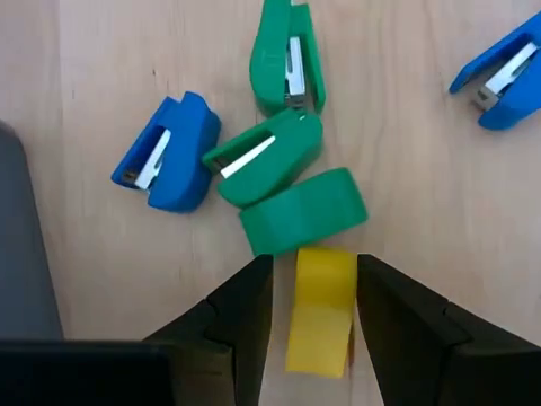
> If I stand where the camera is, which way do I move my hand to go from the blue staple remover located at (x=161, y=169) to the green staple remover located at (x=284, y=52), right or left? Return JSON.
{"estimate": "right"}
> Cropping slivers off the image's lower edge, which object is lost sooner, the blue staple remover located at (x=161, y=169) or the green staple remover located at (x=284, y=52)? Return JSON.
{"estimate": "the blue staple remover"}
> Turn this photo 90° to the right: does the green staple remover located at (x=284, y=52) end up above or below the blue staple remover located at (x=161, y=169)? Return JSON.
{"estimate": "below"}
